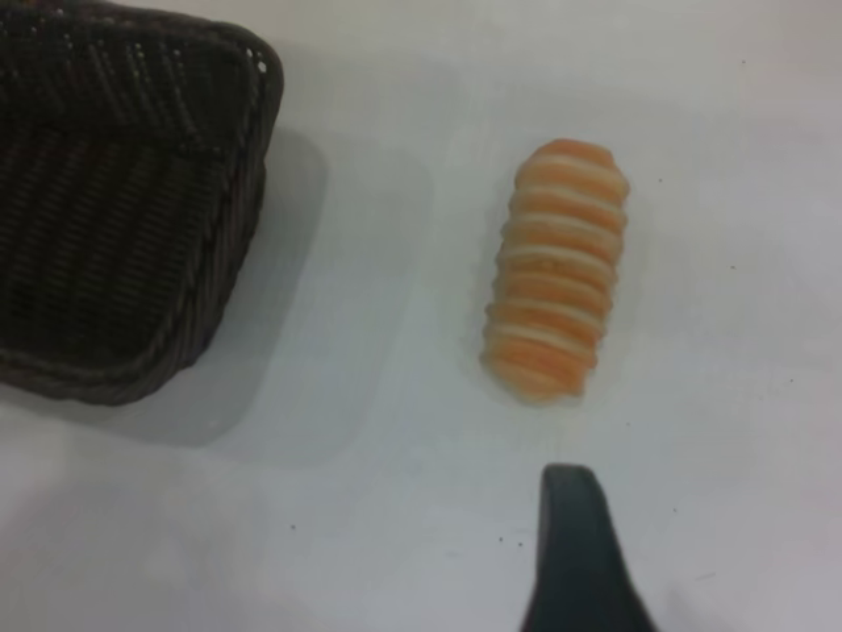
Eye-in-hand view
open gripper how much for the bread at pixel [555, 269]?
1) 1.6 inches
2) 2.5 inches
3) 0.7 inches
4) 1.0 inches
-> 2) 2.5 inches
Camera-to-bread at pixel [555, 269] range?
1) 7.4 inches
2) 16.1 inches
-> 2) 16.1 inches
Looking at this picture, how long is the bread at pixel [555, 269]?
1) 23.7 inches
2) 2.9 inches
3) 5.8 inches
4) 11.7 inches
-> 3) 5.8 inches
